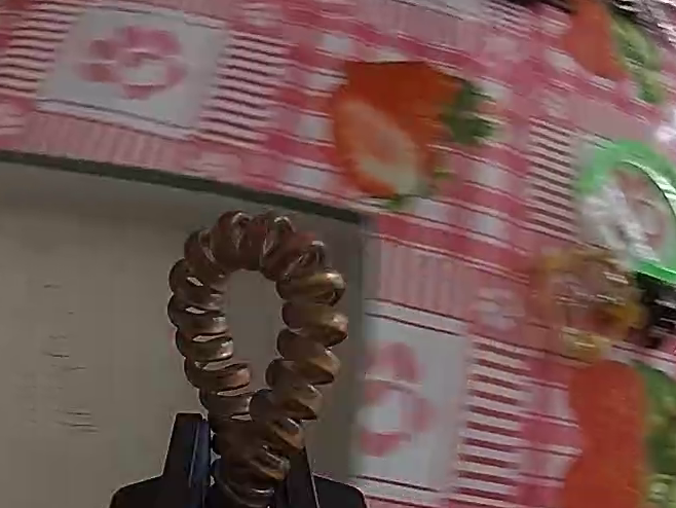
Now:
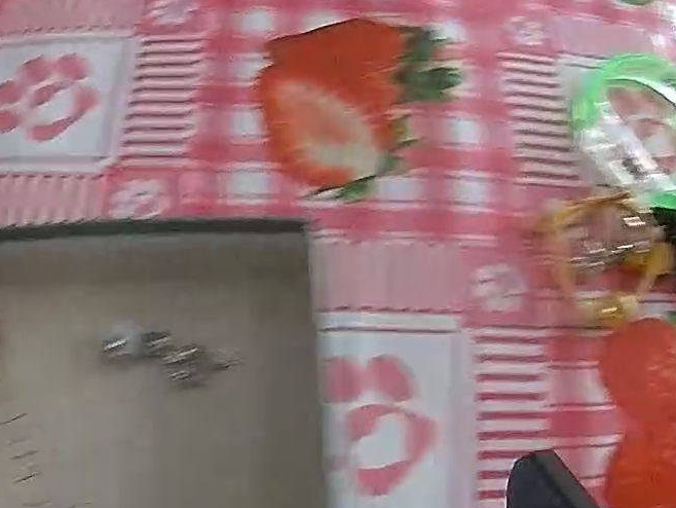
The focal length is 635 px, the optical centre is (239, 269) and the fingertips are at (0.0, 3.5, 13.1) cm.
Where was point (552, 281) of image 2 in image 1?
[541, 312]
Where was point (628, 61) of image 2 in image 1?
[633, 148]
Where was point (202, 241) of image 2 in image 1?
[268, 212]
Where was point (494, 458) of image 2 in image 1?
[475, 445]
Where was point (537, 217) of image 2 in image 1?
[537, 258]
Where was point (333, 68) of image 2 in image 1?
[392, 98]
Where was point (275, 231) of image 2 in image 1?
[335, 219]
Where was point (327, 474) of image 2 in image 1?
[335, 428]
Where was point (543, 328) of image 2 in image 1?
[529, 349]
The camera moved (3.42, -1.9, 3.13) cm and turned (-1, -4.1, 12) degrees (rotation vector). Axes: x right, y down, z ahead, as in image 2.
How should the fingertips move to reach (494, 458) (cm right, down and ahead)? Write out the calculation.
Same point in image 1: (475, 445)
Lens distortion: too large to triangulate
Estimated depth ≈ 18.5 cm
Right of the camera ≈ 8.1 cm
Down from the camera ≈ 6.0 cm
From the fingertips = (right, down, depth) - fingertips = (8.1, 6.0, 18.5) - (0.0, 3.5, 13.1) = (8.1, 2.5, 5.4) cm
Would closing now pinch that exact spot? no
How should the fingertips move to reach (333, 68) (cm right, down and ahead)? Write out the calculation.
Same point in image 1: (392, 98)
Lens distortion: small
Without the rotation = (392, 98) rotated by (1, 4.1, -12) degrees = (400, 49)
Shift in x = 400 - 333 = 67 px
Pixels from centre = 400 - 239 = 161 px
Depth = (focal length × move right - pixels from centre × move ahead) / shift = (635 × 3.42 - 161 × 3.13) / 67 = (2171.7 - 503.93) / 67 = 1667.77 / 67 = 24.9 cm
Right of the camera ≈ 3.8 cm
Down from the camera ≈ -8.2 cm
From the fingertips = (right, down, depth) - fingertips = (3.8, -8.2, 24.9) - (0.0, 3.5, 13.1) = (3.8, -11.7, 11.8) cm
Would closing now pinch that exact spot? no
